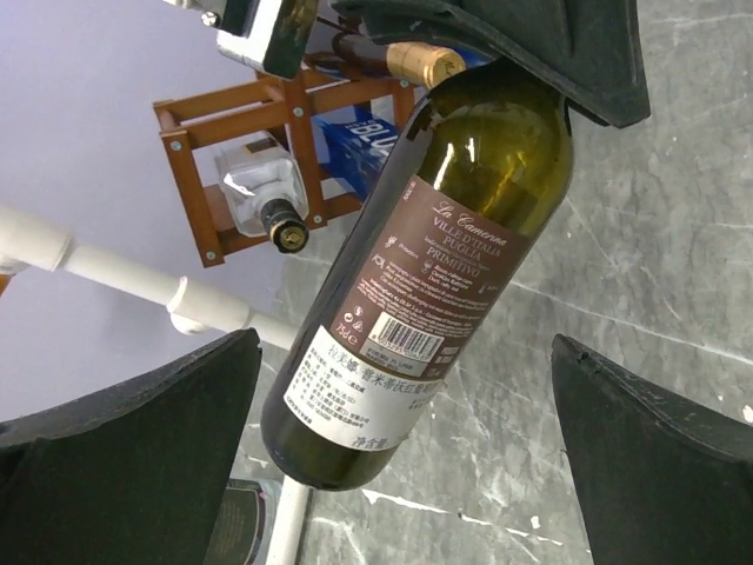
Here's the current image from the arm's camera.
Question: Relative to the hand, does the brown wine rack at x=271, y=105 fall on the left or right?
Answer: Aligning the TCP with the brown wine rack at x=271, y=105 requires a shift to the left.

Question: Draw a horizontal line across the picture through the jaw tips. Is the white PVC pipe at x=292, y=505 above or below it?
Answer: The white PVC pipe at x=292, y=505 appears below the jaw tips in the picture.

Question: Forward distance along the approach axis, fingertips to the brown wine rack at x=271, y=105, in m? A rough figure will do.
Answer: The remaining forward travel before the fingers are even with the brown wine rack at x=271, y=105 is 0.32 m.

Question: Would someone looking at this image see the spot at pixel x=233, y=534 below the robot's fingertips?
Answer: Yes.

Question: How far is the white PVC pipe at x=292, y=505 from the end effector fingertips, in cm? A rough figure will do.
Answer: Measured at the fingertips, my distance to the white PVC pipe at x=292, y=505 is 39 cm.

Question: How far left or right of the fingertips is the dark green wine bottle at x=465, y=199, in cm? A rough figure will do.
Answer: Measured sideways from the fingers, the position of the dark green wine bottle at x=465, y=199 is 2 cm to the right.

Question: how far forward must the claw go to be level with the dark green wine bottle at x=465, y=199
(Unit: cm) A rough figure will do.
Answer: Projected onto the approach axis, the distance from the fingertips to the dark green wine bottle at x=465, y=199 comes to 6 cm.

